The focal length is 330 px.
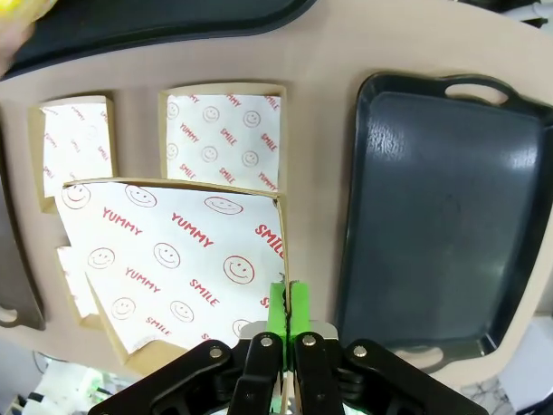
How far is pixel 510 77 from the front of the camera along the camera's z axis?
30.0 centimetres

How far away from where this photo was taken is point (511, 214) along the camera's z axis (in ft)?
1.165

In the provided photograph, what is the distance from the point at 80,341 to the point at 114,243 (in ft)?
1.568

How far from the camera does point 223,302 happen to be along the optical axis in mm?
155

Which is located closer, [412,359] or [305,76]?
[305,76]

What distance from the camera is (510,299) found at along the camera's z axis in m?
0.389

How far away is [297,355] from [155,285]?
0.312ft

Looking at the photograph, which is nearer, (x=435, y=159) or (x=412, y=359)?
(x=435, y=159)

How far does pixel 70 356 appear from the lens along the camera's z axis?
501 mm

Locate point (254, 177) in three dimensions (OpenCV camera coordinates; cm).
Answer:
(-2.4, -3.3, 36.0)

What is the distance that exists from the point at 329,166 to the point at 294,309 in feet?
0.830

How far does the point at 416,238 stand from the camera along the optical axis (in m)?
0.373

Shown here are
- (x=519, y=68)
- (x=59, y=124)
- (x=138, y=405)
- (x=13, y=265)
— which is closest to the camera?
(x=138, y=405)

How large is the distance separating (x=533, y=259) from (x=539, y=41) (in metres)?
0.293

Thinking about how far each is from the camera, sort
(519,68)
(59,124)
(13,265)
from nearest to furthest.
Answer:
(519,68) < (59,124) < (13,265)

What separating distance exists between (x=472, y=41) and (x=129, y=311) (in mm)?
411

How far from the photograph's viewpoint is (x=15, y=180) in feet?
1.241

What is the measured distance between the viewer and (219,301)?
15.5 centimetres

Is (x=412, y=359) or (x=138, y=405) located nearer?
(x=138, y=405)

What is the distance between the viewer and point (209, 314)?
160mm

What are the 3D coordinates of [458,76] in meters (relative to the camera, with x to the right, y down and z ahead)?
(0.187, -0.136, 0.285)

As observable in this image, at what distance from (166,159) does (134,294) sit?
225 mm

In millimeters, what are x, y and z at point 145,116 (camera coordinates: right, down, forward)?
(-148, -103, 342)
